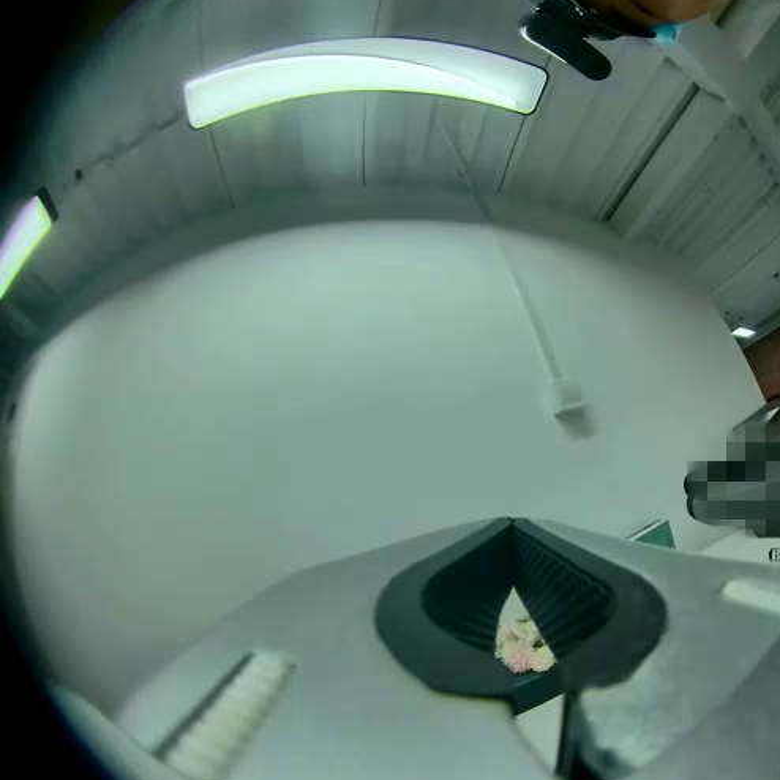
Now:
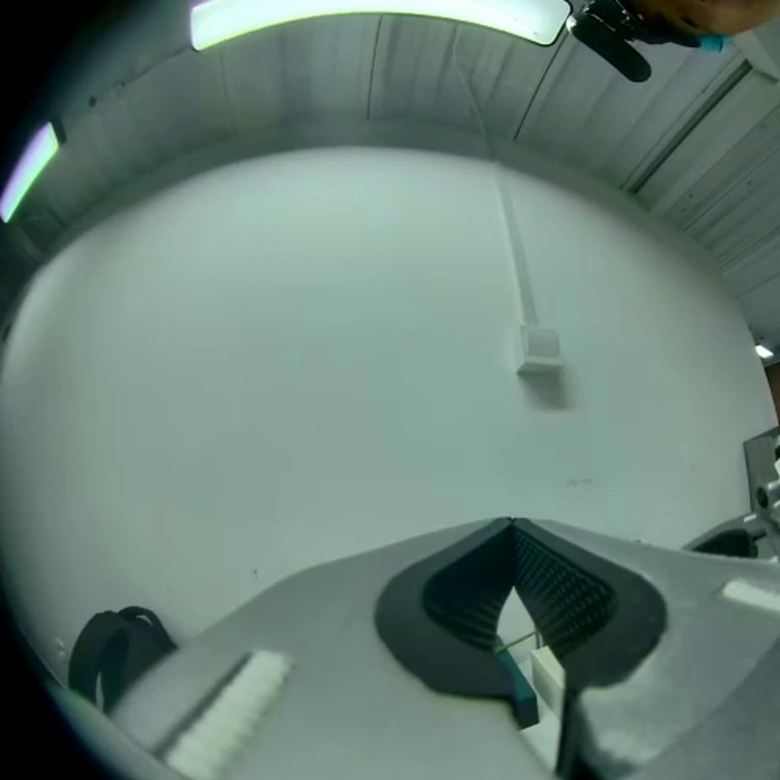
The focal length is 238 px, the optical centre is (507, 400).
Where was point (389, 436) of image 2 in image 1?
[481, 479]
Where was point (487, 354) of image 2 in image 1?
[532, 407]
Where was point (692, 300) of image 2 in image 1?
[671, 316]
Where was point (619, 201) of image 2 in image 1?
[597, 234]
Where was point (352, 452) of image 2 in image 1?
[458, 496]
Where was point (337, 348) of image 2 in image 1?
[426, 421]
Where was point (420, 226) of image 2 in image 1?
[456, 305]
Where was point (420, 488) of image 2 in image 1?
[509, 511]
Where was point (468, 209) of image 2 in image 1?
[486, 281]
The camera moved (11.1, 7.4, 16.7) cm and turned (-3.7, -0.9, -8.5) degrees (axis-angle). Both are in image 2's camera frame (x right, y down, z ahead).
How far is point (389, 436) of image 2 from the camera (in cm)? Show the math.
In image 1: (481, 479)
Lens distortion: too large to triangulate
Depth by eye ≈ 34.3 cm
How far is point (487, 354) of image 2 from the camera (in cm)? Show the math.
In image 1: (532, 407)
Lens distortion: small
With the camera's turn undone = (532, 407) rotated by (3.7, 0.9, 8.5) degrees = (536, 396)
Disparity in x = 536 - 487 = 49 px
Pixels from centre = 536 - 507 = 29 px
Depth = (focal length × move right - pixels from centre × move ahead) / disparity = (238 × 11.1 - 29 × 16.7) / 49 = (2641.8 - 484.3) / 49 = 2157.5 / 49 = 44.0 cm
